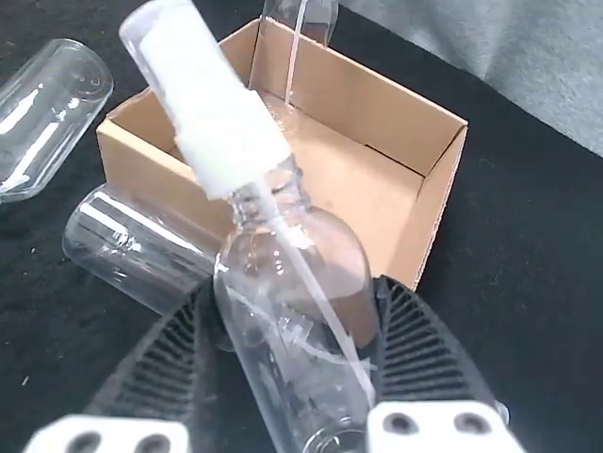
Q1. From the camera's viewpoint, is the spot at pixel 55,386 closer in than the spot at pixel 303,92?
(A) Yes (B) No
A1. A

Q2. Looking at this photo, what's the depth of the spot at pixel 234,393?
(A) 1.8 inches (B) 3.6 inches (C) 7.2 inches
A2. C

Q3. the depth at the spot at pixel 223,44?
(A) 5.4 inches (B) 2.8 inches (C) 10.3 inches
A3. C

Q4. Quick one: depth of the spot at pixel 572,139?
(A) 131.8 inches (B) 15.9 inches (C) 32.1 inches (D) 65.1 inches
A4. B

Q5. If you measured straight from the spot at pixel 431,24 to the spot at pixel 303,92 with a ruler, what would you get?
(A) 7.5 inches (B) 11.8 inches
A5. A

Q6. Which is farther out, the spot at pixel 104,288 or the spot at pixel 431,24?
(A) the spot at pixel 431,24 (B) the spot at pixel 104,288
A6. A

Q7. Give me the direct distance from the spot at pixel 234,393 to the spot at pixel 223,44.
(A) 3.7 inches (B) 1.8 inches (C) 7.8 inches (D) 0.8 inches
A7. C

